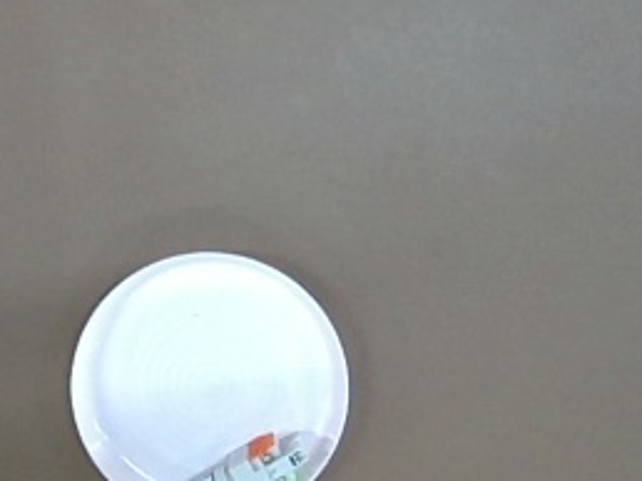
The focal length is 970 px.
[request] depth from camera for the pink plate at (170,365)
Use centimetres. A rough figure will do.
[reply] 64 cm.
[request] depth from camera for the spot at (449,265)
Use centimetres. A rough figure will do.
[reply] 65 cm.
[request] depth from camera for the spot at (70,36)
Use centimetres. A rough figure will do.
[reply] 62 cm.
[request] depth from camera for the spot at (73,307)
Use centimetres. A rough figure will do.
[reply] 64 cm.
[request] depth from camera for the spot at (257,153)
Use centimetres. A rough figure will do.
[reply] 64 cm.
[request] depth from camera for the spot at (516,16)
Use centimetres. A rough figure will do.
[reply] 64 cm.
